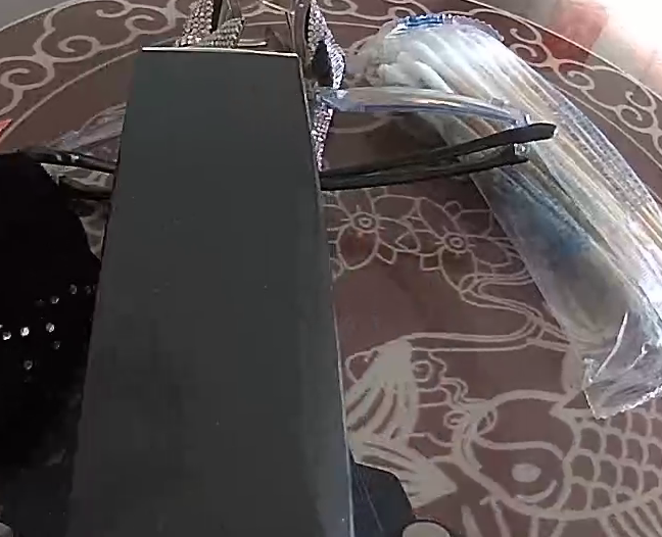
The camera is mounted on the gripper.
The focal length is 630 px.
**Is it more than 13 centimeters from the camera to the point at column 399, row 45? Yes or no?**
Yes

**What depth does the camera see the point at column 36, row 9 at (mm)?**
222 millimeters, roughly.

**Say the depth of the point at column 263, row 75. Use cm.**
Around 11.3 centimeters.

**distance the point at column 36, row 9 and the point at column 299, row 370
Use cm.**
I get 21.9 centimeters.

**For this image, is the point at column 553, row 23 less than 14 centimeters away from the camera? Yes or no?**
No

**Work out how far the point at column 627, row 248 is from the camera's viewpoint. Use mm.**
It's roughly 170 millimeters from the lens.

